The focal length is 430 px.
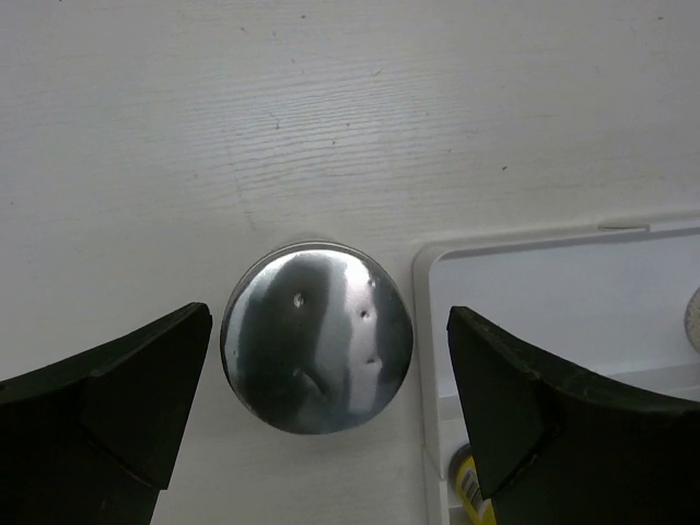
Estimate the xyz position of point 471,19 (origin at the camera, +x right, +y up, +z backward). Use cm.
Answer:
(8.1, 15.3, -26.4)

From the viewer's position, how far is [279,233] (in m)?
0.267

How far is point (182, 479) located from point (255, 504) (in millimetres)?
51

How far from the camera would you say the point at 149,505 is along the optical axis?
4.20 inches

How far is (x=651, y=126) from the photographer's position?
281mm

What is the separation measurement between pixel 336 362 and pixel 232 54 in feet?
0.692

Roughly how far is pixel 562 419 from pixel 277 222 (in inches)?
8.49

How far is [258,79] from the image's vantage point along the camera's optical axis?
257 millimetres

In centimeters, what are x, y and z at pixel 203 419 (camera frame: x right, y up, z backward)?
(-8.8, -9.8, -27.4)

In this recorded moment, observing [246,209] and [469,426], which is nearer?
[469,426]

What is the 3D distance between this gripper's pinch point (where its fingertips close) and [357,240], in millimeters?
127

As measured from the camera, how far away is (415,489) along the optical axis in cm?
29.2

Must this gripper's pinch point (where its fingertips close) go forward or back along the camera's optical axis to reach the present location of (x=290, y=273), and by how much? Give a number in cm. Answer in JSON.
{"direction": "back", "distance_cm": 2.7}

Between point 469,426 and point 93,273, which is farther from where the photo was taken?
point 93,273

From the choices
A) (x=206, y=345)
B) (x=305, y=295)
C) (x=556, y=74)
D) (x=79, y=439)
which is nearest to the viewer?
(x=79, y=439)

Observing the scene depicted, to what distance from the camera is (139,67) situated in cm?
25.0

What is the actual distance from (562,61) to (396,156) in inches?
4.87

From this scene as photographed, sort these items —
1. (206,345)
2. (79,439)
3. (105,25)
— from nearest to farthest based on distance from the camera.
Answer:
(79,439), (206,345), (105,25)

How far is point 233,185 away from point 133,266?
7.9cm

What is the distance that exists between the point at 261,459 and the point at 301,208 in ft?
0.544

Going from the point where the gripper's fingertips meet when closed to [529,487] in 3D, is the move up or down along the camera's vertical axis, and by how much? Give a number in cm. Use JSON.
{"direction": "down", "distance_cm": 2.7}

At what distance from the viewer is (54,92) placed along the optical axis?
0.812 feet

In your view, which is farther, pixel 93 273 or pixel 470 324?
pixel 93 273

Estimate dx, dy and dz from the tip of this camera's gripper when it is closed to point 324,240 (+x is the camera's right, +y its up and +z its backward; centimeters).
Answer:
(-0.6, 3.3, -12.0)

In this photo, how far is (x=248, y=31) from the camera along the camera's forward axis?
0.253m

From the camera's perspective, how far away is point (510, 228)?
280 millimetres

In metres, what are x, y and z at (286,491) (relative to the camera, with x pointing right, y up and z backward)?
(-0.037, -0.150, -0.284)
